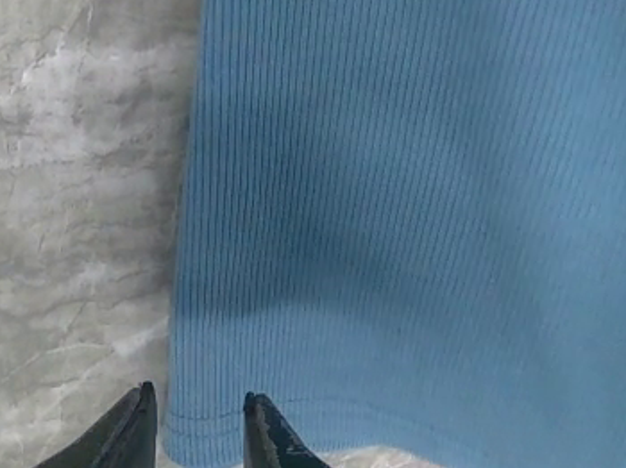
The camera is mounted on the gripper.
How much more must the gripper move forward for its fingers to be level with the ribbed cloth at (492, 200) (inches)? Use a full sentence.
The forward distance from the fingertips along the approach axis to the ribbed cloth at (492, 200) is 1.3 in.
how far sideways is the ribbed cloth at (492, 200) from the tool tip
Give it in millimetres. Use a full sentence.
I need to move sideways to line up with the ribbed cloth at (492, 200), and the move is 62 mm to the right.
